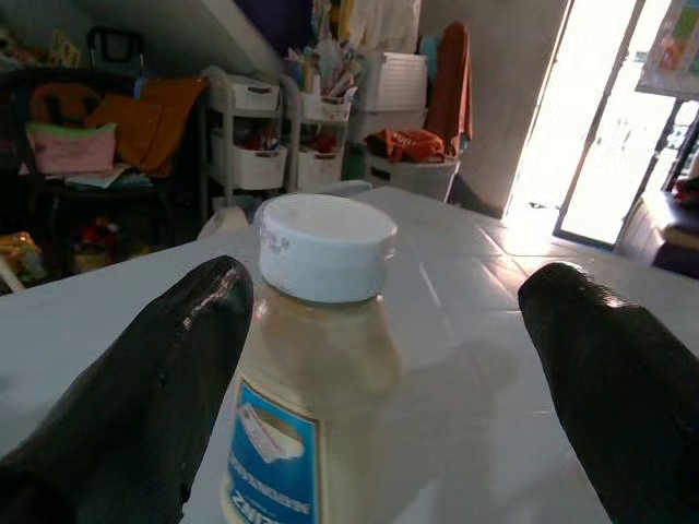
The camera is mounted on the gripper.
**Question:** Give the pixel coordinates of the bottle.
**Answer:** (318, 359)

